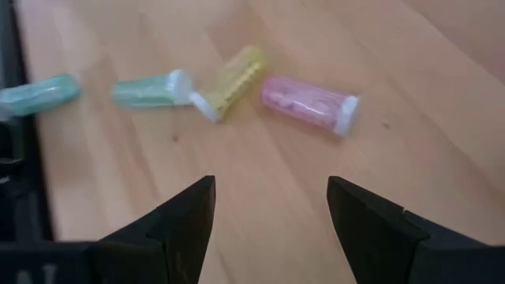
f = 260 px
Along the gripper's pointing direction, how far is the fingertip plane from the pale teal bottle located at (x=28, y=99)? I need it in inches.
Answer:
5.4
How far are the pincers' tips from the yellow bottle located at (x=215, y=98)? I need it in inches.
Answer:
3.9
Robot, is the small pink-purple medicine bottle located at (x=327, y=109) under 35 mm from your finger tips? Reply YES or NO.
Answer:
NO
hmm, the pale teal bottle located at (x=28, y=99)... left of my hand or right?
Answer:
left
